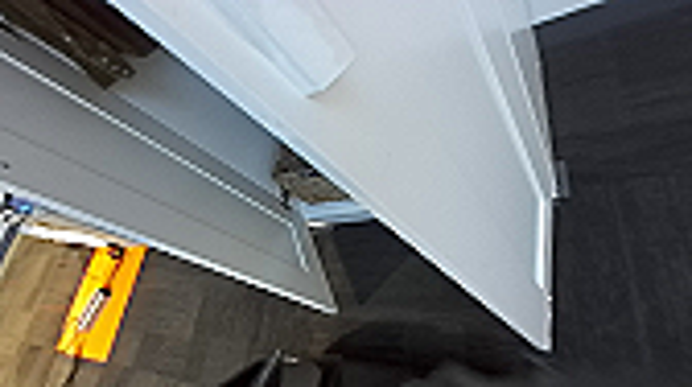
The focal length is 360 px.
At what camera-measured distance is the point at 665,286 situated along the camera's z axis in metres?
0.729

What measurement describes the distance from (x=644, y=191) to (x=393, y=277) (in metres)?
0.651

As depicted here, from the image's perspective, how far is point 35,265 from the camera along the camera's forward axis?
2714 millimetres

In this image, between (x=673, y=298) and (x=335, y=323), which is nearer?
(x=673, y=298)

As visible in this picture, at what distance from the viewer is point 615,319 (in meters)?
0.752

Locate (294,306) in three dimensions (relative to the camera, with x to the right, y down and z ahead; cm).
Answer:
(-14.3, 37.8, 123.3)

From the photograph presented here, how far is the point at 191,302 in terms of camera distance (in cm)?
153.4

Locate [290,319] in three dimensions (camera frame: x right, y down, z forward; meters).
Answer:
(-0.156, 0.417, 1.222)

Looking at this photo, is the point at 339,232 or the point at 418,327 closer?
the point at 418,327

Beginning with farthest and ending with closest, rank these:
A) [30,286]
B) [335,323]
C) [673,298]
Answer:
[30,286], [335,323], [673,298]

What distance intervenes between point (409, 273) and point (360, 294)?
0.174m

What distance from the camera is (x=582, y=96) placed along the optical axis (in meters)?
0.946

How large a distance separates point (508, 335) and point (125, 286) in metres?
1.841

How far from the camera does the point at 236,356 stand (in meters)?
1.274

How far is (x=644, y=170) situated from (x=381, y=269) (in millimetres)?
709

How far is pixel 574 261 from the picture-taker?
83.6 cm

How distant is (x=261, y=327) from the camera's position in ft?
4.174

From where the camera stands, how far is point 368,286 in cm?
112.4

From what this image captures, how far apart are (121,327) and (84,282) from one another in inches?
24.57

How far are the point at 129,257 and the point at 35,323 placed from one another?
3.139 feet

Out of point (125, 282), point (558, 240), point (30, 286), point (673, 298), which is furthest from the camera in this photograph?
point (30, 286)

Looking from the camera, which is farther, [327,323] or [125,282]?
[125,282]

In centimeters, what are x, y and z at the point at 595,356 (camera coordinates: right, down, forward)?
(53.9, 33.3, 74.5)
